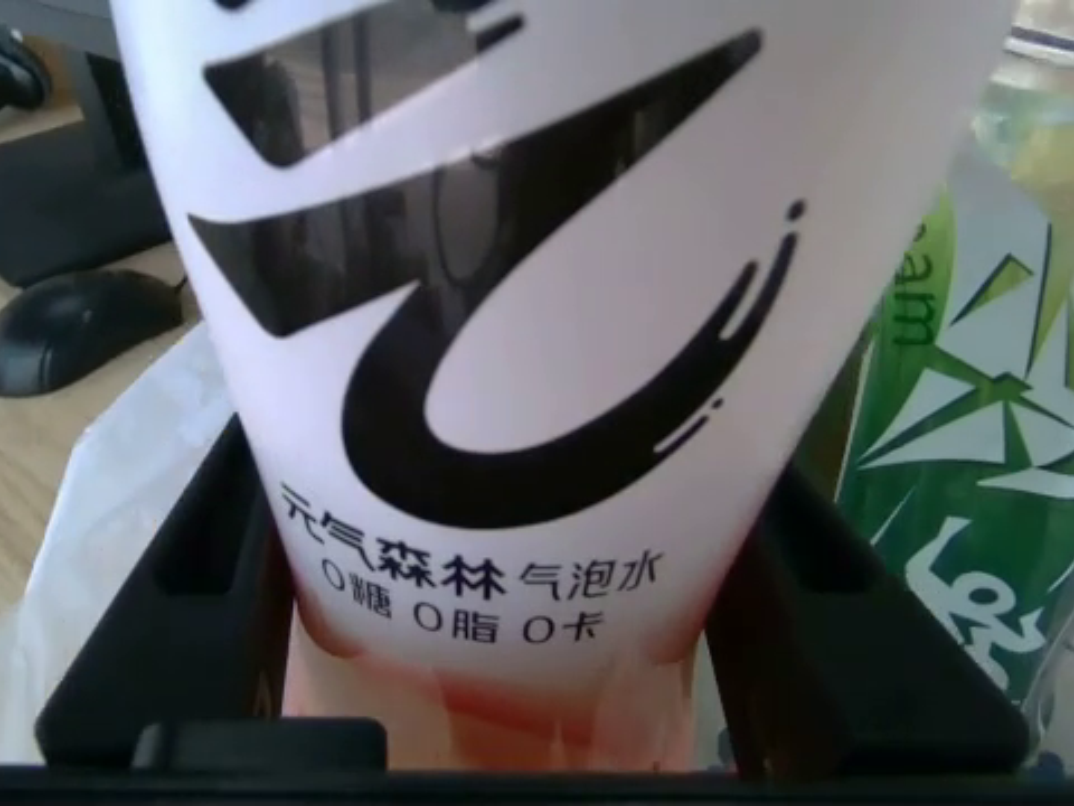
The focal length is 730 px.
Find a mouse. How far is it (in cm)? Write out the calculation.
Position in the image: (83, 314)
Opposite edges: (48, 279), (96, 367)
Span in pixels = √((96 − 48)² + (367 − 279)²) = 100 px
Physical span ≈ 4.5 cm
Distance from the camera = focal length × physical span / span in pixels = 730 × 4.5 / 100 = 32.9 cm
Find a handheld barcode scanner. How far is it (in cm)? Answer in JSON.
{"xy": [873, 719], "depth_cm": 6.8}
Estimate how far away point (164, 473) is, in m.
0.178
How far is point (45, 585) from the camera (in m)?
0.165
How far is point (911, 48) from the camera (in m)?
0.044
